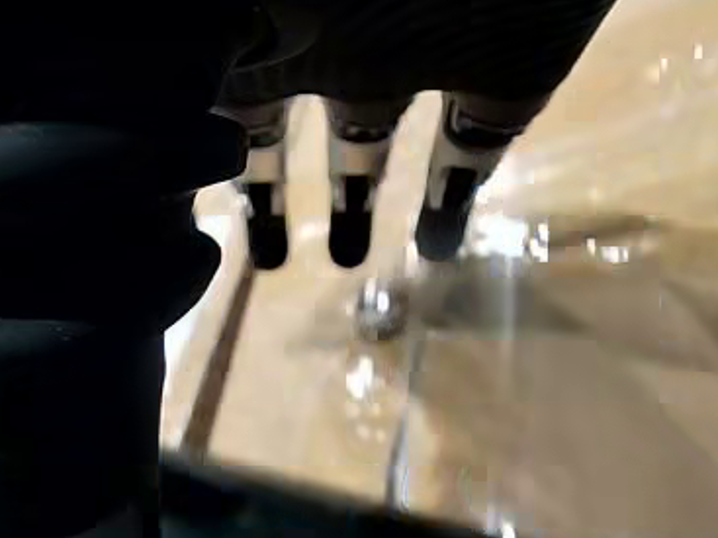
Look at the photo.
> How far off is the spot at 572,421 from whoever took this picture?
It's roughly 16.6 cm from the lens.
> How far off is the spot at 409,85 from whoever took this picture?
It's roughly 9.9 cm from the lens.
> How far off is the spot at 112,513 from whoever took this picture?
It's roughly 6.8 cm from the lens.
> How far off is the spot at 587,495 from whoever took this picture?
It's roughly 15.4 cm from the lens.
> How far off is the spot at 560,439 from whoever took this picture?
It's roughly 16.5 cm from the lens.
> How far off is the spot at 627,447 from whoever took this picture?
It's roughly 15.7 cm from the lens.
